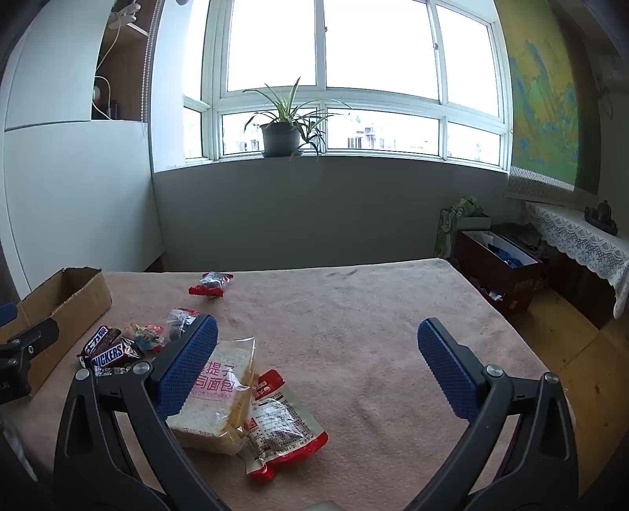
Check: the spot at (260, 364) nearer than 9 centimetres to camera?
No

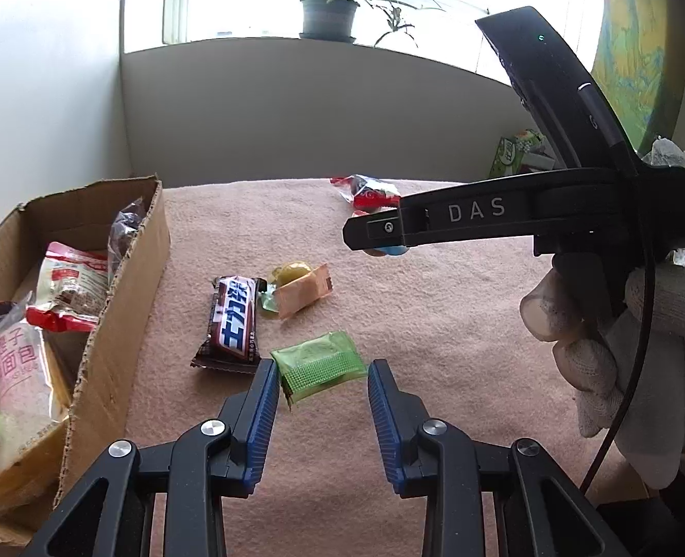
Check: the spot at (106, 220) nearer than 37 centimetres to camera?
Yes

